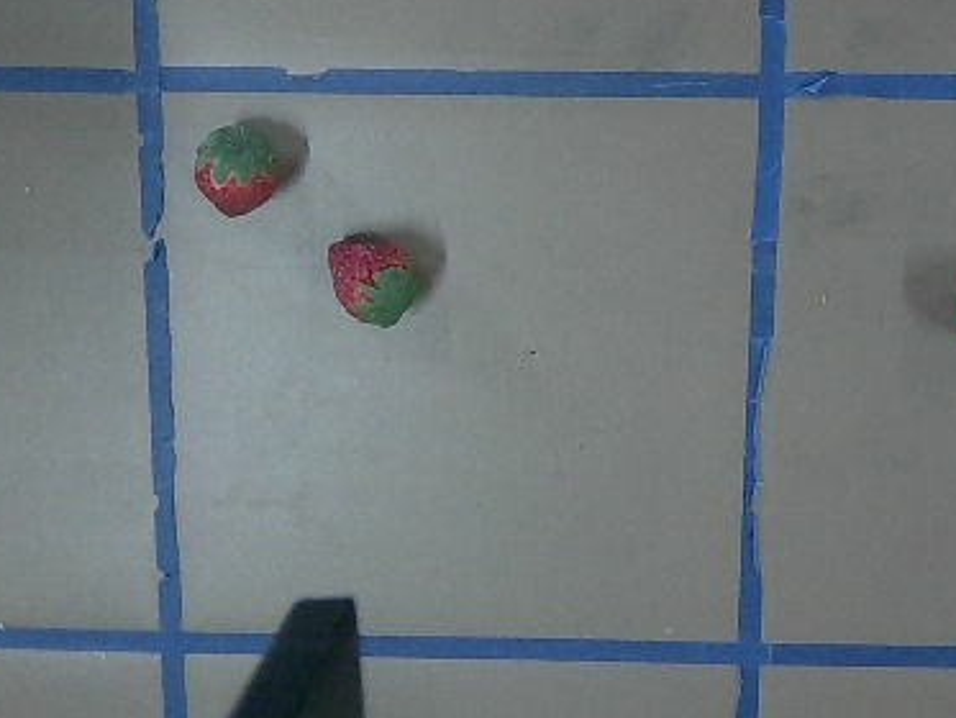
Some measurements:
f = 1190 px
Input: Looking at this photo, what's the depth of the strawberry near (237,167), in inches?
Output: 17.3 in
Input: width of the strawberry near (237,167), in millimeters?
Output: 32 mm
